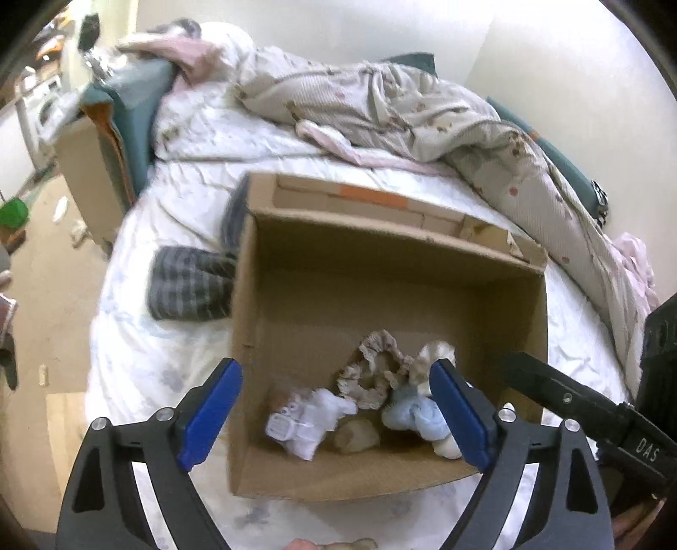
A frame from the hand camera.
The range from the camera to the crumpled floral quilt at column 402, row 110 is 0.570 metres.
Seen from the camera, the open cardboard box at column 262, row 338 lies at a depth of 0.238 metres.
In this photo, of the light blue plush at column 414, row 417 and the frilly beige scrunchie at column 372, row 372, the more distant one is the frilly beige scrunchie.
